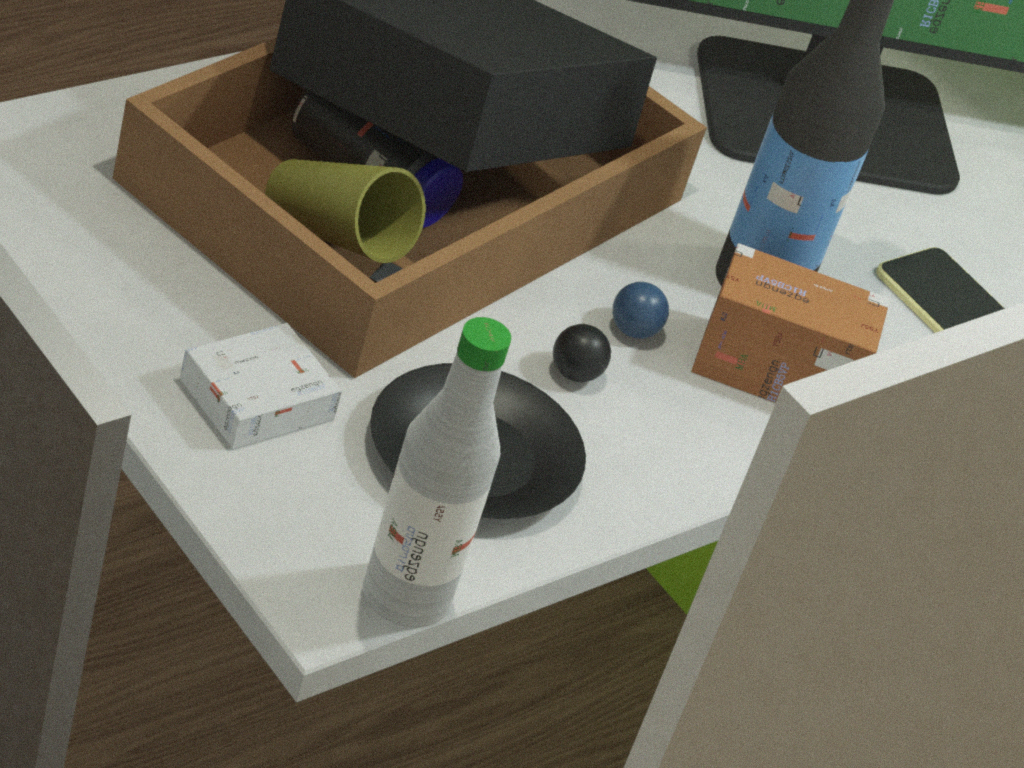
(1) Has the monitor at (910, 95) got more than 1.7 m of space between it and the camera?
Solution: Yes.
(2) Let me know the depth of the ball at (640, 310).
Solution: 1.92 m.
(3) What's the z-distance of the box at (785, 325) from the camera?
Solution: 1.89 m.
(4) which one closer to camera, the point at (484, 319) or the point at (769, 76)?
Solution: The point at (484, 319).
